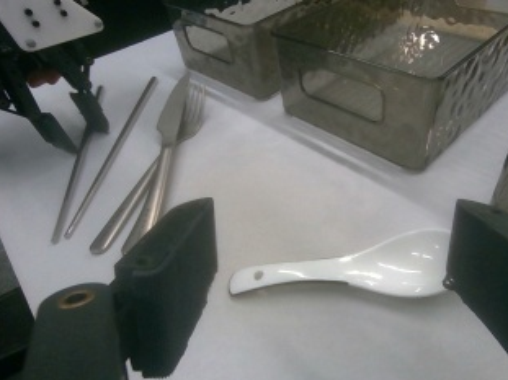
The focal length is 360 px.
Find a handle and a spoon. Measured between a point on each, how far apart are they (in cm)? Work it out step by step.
Handle: pixel (260, 276), depth ≈ 21.3 cm
Spoon: pixel (397, 269), depth ≈ 21.1 cm
Difference in the image plane ≈ 8.2 cm
Depth difference = 21.3 − 21.1 = 0.2 cm
Straight-line distance = √(difference in the image plane² + depth difference²) = √(8.2² + 0.2²) = 8.2 cm
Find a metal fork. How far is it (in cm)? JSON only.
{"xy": [191, 121], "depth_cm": 34.7}
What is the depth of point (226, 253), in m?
0.232
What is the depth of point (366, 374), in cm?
17.3
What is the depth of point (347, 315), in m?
0.195
